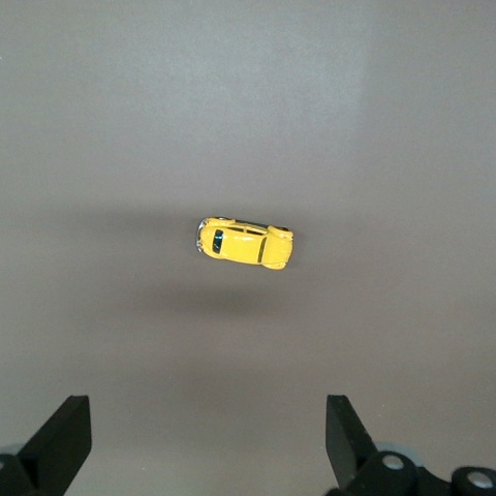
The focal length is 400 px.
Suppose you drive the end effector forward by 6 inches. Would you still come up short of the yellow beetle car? yes
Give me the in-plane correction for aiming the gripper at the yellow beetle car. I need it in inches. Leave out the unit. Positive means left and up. (-0.8, 1.9)
